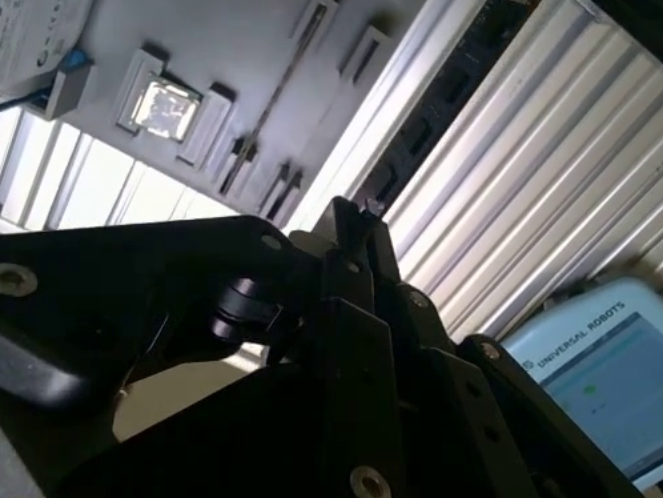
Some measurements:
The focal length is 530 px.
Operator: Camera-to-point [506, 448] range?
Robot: ~77 millimetres
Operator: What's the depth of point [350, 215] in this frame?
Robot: ~148 millimetres
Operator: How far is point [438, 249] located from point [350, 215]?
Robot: ~267 millimetres
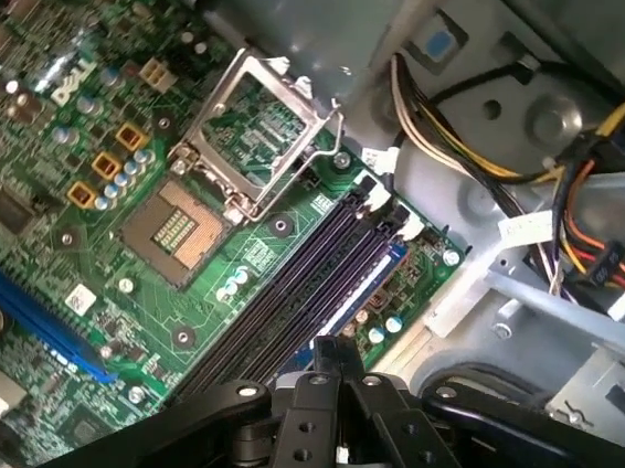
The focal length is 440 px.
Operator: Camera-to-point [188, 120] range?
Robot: ~208 millimetres
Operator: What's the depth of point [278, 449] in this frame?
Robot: ~82 millimetres
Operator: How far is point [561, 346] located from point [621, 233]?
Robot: ~78 millimetres
